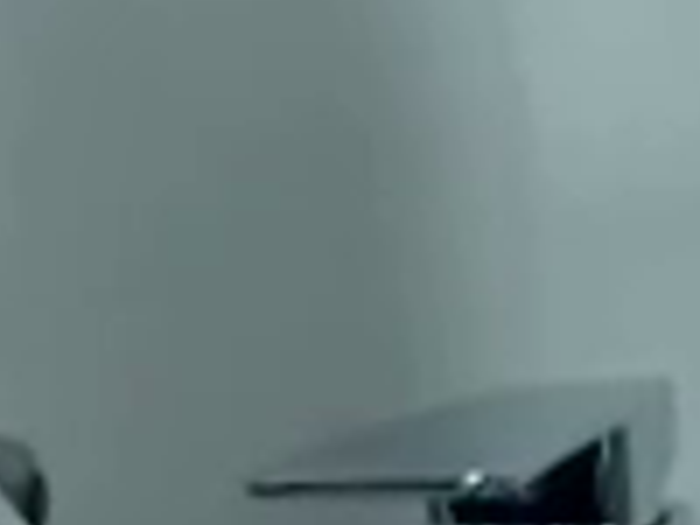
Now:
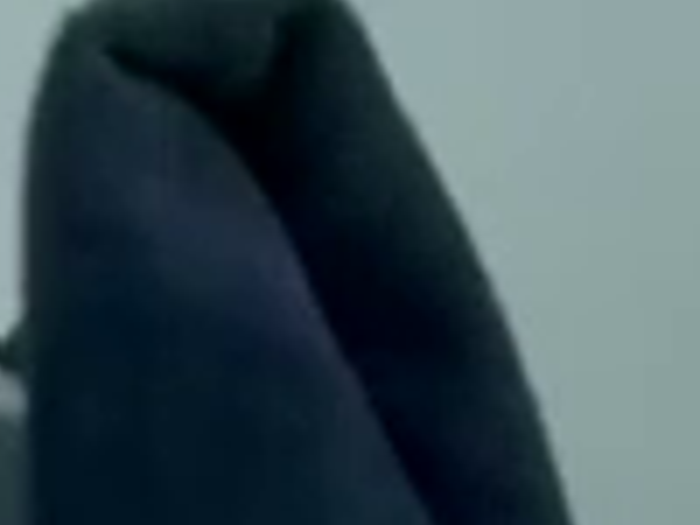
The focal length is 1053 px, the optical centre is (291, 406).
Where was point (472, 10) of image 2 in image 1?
out of view
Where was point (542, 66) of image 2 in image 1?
out of view
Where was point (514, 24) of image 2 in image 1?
out of view
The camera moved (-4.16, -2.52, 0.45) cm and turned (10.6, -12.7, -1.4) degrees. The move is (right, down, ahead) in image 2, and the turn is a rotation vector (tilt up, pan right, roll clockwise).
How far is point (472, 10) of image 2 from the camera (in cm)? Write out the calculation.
In image 1: out of view, so can't triangulate
Estimated depth ≈ 33.6 cm
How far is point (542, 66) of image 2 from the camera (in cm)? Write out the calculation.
In image 1: out of view, so can't triangulate
Estimated depth ≈ 31.8 cm
